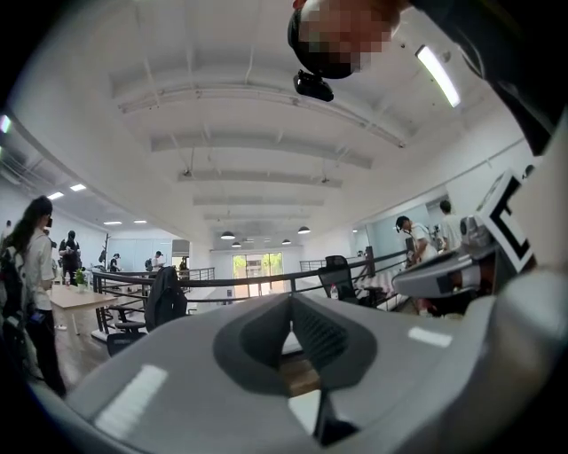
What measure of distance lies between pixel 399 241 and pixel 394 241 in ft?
0.656

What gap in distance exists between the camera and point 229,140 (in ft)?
7.767

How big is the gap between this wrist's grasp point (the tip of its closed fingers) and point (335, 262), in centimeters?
166.6

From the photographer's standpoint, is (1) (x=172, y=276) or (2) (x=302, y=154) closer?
(1) (x=172, y=276)

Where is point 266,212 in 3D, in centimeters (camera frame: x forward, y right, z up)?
(591.8, -93.0, 66.3)

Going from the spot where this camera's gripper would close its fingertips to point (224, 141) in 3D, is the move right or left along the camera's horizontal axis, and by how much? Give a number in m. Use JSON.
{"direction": "left", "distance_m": 1.312}

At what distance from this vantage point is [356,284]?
163.2 cm

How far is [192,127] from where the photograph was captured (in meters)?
1.888

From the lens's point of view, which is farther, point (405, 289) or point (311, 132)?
point (311, 132)

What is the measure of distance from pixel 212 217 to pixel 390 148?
6609 millimetres

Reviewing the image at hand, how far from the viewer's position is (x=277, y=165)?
3594 mm

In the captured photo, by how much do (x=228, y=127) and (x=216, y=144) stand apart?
43.0 centimetres

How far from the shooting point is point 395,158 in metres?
2.726

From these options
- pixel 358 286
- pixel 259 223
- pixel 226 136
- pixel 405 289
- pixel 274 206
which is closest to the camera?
pixel 405 289

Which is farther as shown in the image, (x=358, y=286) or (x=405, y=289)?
(x=358, y=286)

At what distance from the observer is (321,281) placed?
148.0 centimetres

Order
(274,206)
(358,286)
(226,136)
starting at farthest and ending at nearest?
(274,206) > (226,136) > (358,286)

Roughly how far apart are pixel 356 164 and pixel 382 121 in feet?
4.928

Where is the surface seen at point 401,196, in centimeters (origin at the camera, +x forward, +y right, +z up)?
(251.5, 262.8, 71.2)

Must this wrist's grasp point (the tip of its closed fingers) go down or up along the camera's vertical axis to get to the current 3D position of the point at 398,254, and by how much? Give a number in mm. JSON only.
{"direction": "down", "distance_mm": 507}

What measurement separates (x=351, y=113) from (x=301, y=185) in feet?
9.573

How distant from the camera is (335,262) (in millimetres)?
1613

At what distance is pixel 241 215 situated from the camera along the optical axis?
565.3 centimetres

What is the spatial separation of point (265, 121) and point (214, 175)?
7.285 feet

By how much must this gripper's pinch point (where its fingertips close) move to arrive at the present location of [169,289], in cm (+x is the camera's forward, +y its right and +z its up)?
(78.1, -103.8, -49.5)

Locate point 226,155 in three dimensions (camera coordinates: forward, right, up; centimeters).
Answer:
(291.3, -149.5, 176.6)

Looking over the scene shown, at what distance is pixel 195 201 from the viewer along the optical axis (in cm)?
430.8
